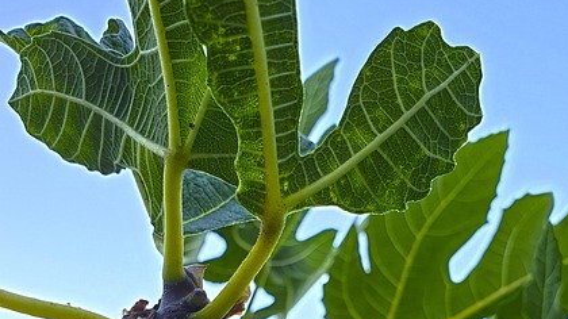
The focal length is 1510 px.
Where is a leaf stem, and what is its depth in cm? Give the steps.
Pixel: (173, 219)
Edges: (172, 281), (173, 153)
Apparent size = √((173 − 172)² + (281 − 153)²) = 128 px
Real size ≈ 3.9 cm
Depth = focal length × real size ÷ apparent size = 1510 × 3.9 ÷ 128 = 46.0 cm
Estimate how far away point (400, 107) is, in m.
0.473
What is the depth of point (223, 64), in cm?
44.3
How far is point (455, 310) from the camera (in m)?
0.715
